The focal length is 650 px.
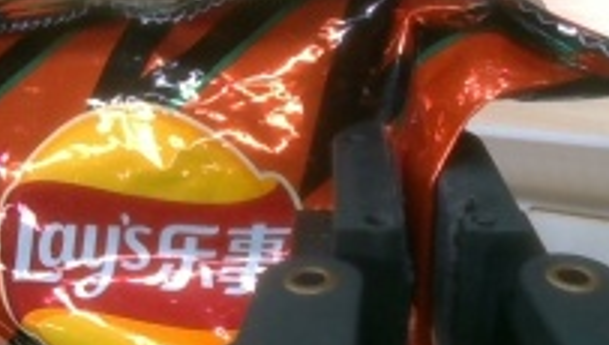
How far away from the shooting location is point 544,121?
0.961 ft

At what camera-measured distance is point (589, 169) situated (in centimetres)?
24.6

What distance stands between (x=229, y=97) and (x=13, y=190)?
47mm

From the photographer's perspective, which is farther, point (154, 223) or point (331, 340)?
point (154, 223)

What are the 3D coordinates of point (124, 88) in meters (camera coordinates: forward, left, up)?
(0.126, 0.034, 0.016)

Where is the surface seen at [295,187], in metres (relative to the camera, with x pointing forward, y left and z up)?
(0.118, 0.001, -0.003)

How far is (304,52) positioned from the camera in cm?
11.5

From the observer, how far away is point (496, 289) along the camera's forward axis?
0.08 meters

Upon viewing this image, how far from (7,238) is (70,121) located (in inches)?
1.00

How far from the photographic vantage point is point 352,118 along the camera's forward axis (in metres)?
0.11

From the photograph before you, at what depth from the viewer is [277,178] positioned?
11.9cm

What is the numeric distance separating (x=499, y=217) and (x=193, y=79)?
0.217 ft

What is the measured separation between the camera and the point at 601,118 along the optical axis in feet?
0.93

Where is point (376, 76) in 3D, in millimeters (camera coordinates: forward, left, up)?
(110, -12, 16)

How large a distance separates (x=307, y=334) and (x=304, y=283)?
0.01 m

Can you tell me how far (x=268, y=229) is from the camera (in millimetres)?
120

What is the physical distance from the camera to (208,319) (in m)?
0.12

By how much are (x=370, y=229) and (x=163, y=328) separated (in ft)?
0.20

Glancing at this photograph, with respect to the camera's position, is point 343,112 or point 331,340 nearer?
point 331,340

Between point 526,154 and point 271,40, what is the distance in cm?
17.0
